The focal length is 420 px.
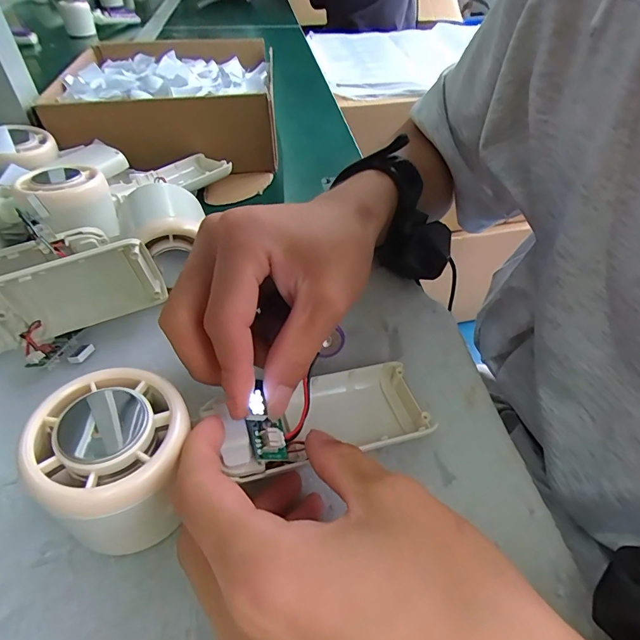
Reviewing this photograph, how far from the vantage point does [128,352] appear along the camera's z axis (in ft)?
0.80

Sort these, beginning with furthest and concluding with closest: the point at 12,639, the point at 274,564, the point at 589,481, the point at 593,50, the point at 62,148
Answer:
1. the point at 62,148
2. the point at 589,481
3. the point at 593,50
4. the point at 12,639
5. the point at 274,564

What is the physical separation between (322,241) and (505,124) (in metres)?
0.16

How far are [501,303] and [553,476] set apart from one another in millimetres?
118

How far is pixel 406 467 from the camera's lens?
0.20 m

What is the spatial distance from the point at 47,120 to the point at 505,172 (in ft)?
1.18

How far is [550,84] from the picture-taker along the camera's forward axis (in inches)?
8.58

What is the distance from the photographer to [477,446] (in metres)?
0.20

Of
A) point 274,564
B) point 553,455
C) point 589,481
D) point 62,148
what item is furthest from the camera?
point 62,148

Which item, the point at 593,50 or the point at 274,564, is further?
the point at 593,50

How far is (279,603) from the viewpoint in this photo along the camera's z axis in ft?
0.33

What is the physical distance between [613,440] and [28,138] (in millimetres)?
459

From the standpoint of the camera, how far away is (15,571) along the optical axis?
0.539 feet

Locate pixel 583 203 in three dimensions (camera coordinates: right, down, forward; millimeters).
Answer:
(132, -59, 208)

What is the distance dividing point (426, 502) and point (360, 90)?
87.9cm

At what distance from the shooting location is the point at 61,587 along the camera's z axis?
0.528ft

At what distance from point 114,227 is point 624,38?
1.003 feet

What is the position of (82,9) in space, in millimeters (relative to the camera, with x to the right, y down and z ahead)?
(-457, -595, 797)

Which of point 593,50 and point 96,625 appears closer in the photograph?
point 96,625

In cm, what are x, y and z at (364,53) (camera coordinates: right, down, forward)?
(10.5, -63.5, 98.9)

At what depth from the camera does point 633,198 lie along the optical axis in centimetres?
19.6

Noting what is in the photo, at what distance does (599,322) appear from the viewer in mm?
222
